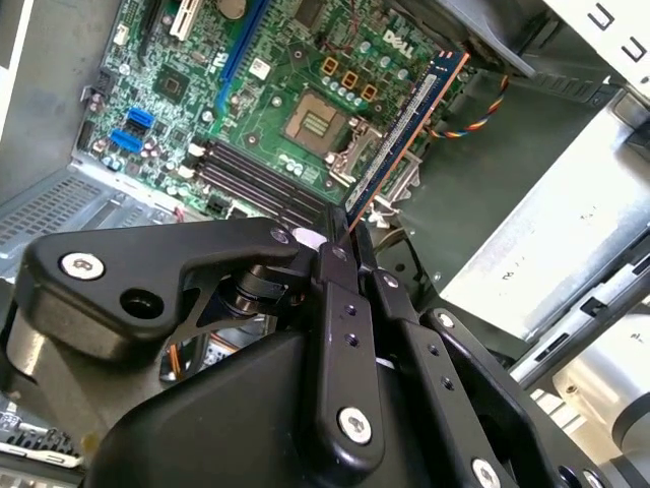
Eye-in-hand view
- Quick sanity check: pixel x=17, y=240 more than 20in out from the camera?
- No.
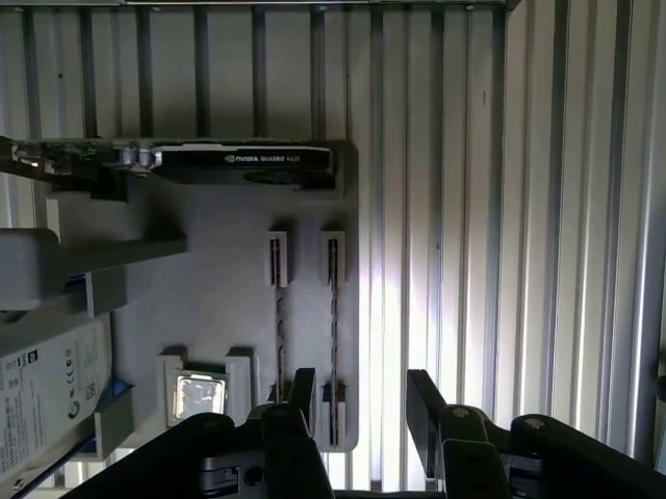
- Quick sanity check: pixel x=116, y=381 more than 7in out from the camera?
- Yes.
